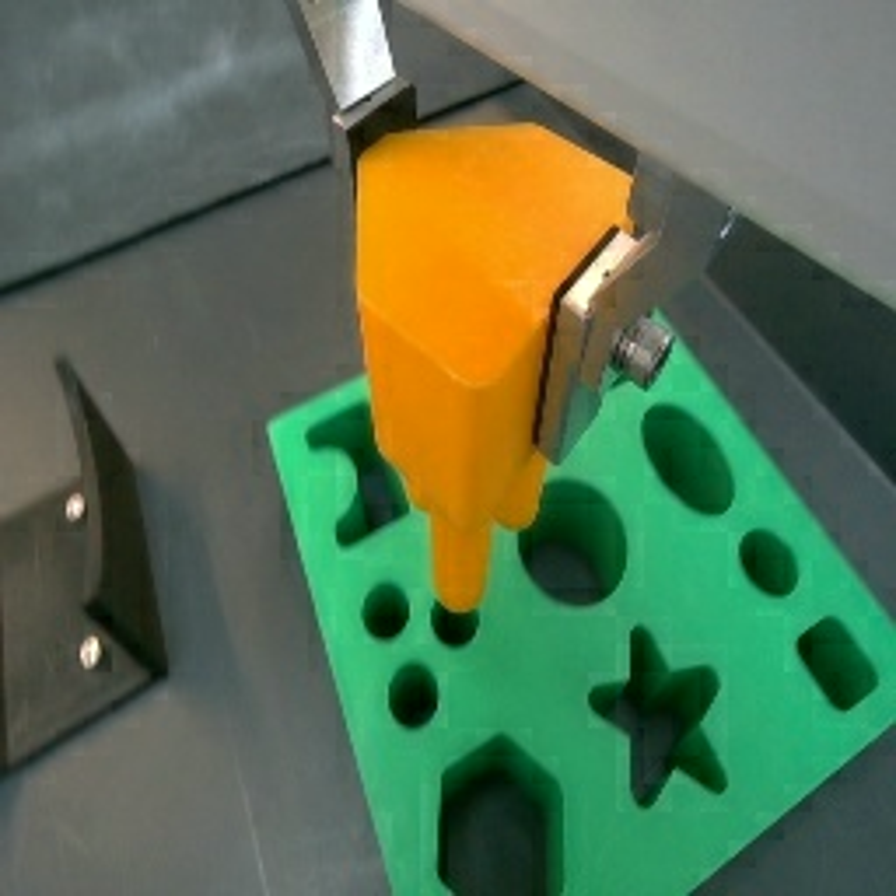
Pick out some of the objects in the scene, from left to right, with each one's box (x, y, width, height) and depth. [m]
black metal bracket: [0, 360, 168, 410], 0.301 m
green shape sorting board: [270, 346, 626, 550], 0.235 m

